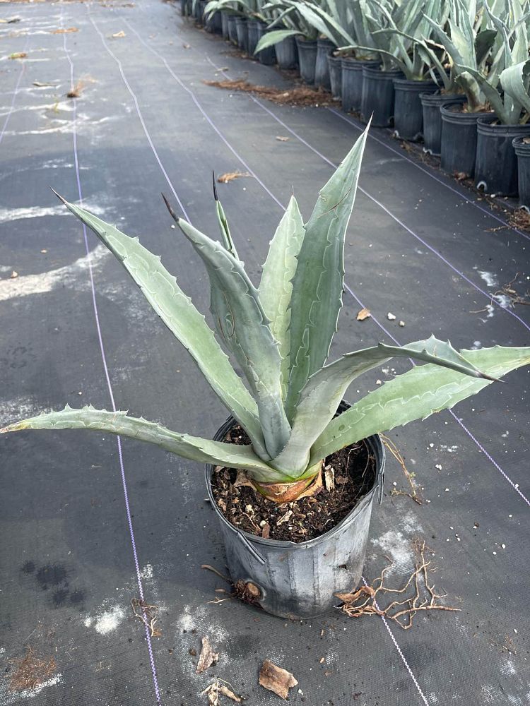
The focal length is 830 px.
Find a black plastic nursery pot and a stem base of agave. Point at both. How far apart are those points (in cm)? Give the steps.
Black plastic nursery pot: pixel (305, 560), depth ≈ 113.4 cm
Stem base of agave: pixel (292, 488), depth ≈ 117.5 cm
Offset in the image plane ≈ 9.5 cm
Depth offset = 117.5 − 113.4 = 4.1 cm
Total distance = √(offset in the image plane² + depth offset²) = √(9.5² + 4.1²) = 10.3 cm
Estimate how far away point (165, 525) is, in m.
1.402
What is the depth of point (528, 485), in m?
1.421
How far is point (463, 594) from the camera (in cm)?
127.4
